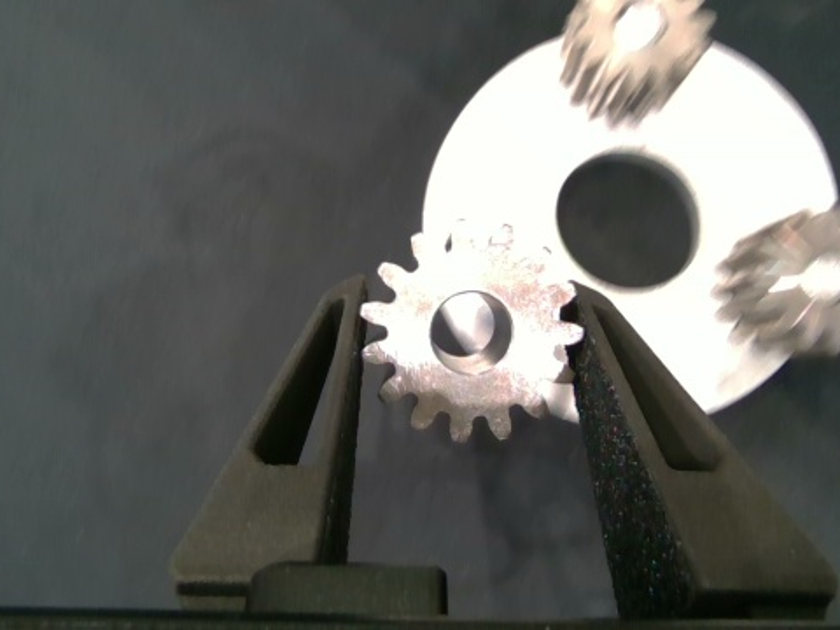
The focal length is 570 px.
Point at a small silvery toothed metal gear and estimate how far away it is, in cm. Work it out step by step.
Location: (814, 289)
Opposite edges: (799, 215), (832, 354)
Apparent span = √((832 - 799)² + (354 - 215)²) = 143 px
True span ≈ 4.1 cm
Depth = focal length × true span / apparent span = 570 × 4.1 / 143 = 16.3 cm
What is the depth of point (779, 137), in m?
0.19
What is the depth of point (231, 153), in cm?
21.1
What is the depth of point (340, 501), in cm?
7.8
